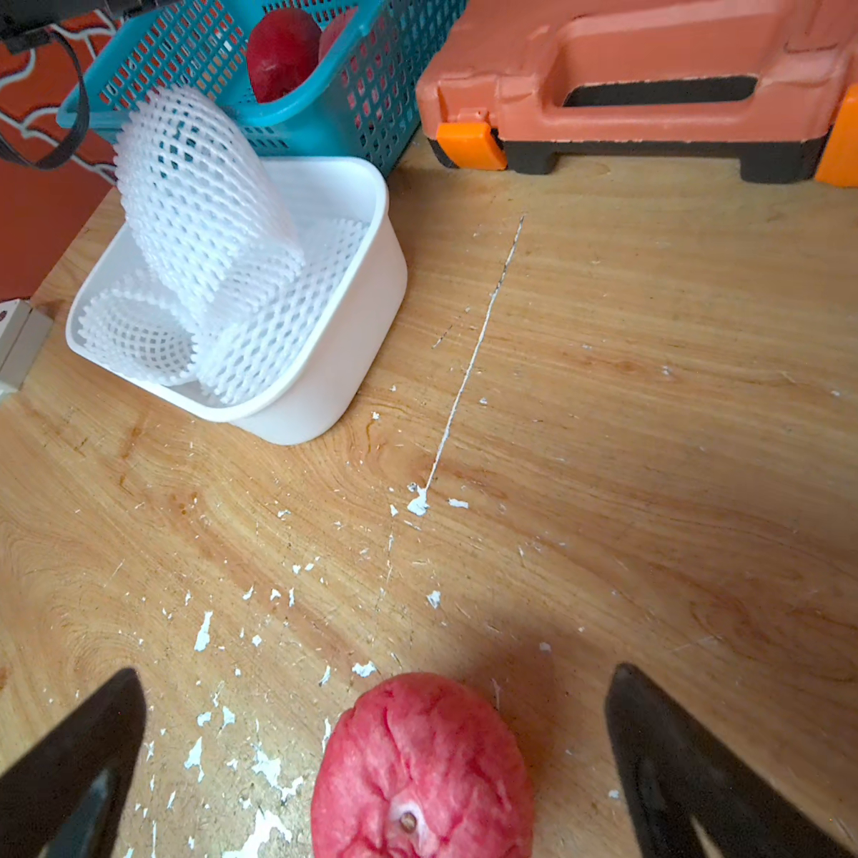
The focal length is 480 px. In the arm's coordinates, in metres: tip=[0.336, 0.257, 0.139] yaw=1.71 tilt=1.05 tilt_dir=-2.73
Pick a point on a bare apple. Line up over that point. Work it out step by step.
Bare apple: at (420, 768)
Where the gripper would land: (481, 704)
Error right in the picture: about -0.015 m
Error up in the picture: about -0.016 m
Picture right, in the arm's axes = (cos(yaw), sin(yaw)) = (cos(1.71), sin(1.71)) = (-0.139, 0.990)
Picture up, in the arm's axes = (-sin(yaw), cos(yaw)) = (-0.990, -0.139)
Move = error right * picture right + error up * picture up = -0.015 * (-0.139, 0.990) + (-0.016) * (-0.990, -0.139) = (0.018, -0.013) m
Goal = tip + move = (0.336, 0.257) + (0.018, -0.013) = (0.354, 0.244) m
Distance to move = sqrt(0.018^2 + (-0.013)^2) = 0.022 m
Lined up to begin with (within 0.02 m)? 0.022 >= 0.02, so no
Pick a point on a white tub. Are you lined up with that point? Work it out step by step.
White tub: at (360, 313)
Where the gripper would land: (481, 704)
Error right in the picture: about -0.049 m
Error up in the picture: about 0.174 m
Picture right, in the arm's axes = (cos(yaw), sin(yaw)) = (cos(1.71), sin(1.71)) = (-0.139, 0.990)
Picture up, in the arm's axes = (-sin(yaw), cos(yaw)) = (-0.990, -0.139)
Move = error right * picture right + error up * picture up = -0.049 * (-0.139, 0.990) + 0.174 * (-0.990, -0.139) = (-0.165, -0.073) m
Goal = tip + move = (0.336, 0.257) + (-0.165, -0.073) = (0.171, 0.184) m
Distance to move = sqrt((-0.165)^2 + (-0.073)^2) = 0.180 m
Lined up (within 0.02 m)? 0.180 >= 0.02, so no
